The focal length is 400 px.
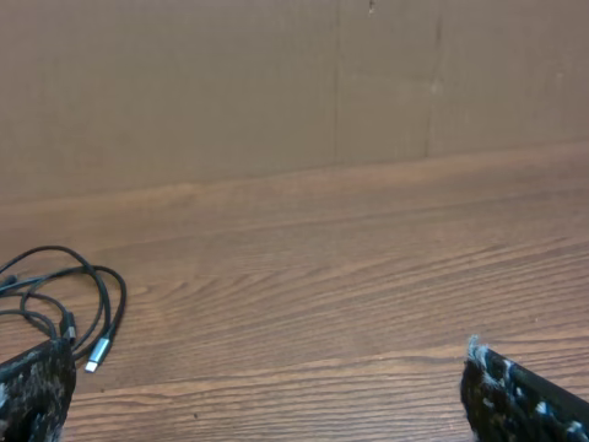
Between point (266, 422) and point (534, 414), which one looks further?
point (266, 422)

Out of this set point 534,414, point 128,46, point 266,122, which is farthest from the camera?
point 266,122

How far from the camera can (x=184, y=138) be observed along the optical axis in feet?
1.847

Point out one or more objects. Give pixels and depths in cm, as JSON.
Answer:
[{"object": "silver-tipped plug", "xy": [95, 364], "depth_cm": 30.5}, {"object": "brown cardboard wall", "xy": [249, 86], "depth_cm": 54.5}]

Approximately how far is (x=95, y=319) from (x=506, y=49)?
629mm

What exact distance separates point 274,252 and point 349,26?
321 millimetres

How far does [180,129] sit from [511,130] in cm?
50.8

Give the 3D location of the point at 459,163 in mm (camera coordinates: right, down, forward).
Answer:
(249, -86, 616)

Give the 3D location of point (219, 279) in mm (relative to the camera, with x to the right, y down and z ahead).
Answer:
(-77, 59, 399)

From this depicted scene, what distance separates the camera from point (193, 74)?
1.724 ft

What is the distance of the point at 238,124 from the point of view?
567 millimetres

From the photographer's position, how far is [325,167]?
0.620m

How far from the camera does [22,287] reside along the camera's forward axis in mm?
398

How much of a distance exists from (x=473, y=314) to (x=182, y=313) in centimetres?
25.2

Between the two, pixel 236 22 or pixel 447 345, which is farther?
pixel 236 22

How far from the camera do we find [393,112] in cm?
59.6

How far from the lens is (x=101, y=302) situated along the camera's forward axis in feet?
1.207

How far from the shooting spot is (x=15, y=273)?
1.388ft
